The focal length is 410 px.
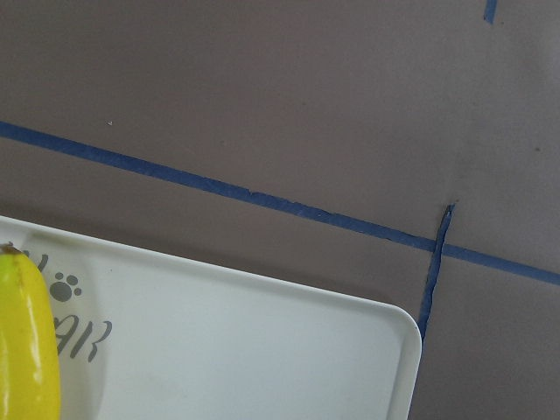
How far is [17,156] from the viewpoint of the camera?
27.2 cm

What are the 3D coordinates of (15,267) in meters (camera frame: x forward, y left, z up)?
(0.245, 0.160, -0.033)

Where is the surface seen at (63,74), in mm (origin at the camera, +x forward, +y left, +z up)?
(280, 150, 95)

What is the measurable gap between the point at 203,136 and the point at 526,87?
0.29 metres

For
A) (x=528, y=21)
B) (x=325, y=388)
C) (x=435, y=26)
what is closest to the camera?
(x=325, y=388)

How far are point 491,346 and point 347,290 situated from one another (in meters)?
0.14

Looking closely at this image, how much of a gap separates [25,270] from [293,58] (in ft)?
0.78

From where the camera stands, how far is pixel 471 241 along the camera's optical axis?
353mm

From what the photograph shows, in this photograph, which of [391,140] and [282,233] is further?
[391,140]

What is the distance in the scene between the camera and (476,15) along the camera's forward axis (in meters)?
0.36

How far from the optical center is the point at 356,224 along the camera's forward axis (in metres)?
0.33

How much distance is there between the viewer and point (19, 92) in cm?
27.3

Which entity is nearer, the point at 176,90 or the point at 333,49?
the point at 176,90

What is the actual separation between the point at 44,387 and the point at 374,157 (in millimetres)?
280

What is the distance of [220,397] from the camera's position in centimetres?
29.8

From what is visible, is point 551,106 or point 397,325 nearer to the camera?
point 397,325

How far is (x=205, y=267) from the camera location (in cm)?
29.4

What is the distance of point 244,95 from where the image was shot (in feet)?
1.01

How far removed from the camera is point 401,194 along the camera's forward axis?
33.8cm

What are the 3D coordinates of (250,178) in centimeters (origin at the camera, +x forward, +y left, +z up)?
(30.9, 2.3, 2.6)

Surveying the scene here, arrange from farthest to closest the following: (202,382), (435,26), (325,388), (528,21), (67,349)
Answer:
(528,21) > (435,26) > (325,388) > (202,382) > (67,349)

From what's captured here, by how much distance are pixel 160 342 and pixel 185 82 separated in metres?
0.19

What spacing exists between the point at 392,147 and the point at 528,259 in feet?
0.54
